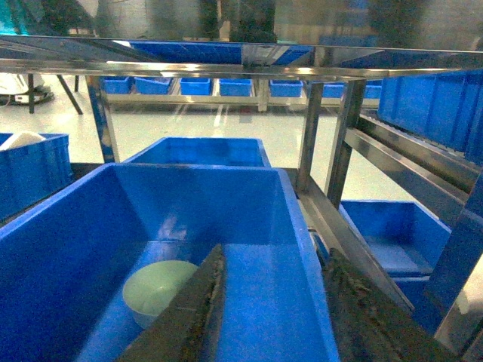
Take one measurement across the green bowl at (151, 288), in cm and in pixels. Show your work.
True size ≈ 10.2 cm
Edge pixels: (131, 309), (178, 260)
Apparent size = sqrt((178 - 131)^2 + (309 - 260)^2) = 68 px
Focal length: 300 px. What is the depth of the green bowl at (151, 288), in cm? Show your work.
Distance from the camera = focal length * true size / apparent size = 300 * 10.2 / 68 = 45.0 cm
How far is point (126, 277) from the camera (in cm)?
52.8
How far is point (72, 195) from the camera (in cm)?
45.5
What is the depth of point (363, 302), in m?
0.07
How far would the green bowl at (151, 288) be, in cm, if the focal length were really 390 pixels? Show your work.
Distance from the camera = focal length * true size / apparent size = 390 * 10.2 / 68 = 58.5 cm
